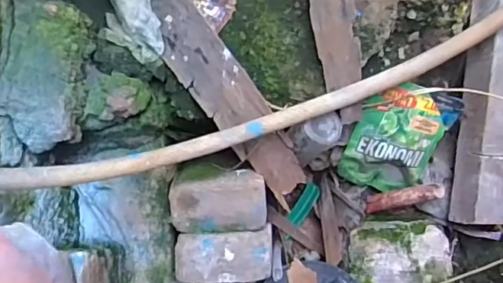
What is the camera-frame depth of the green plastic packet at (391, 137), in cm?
61.8
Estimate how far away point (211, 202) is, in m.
0.573
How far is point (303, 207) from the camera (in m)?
0.704
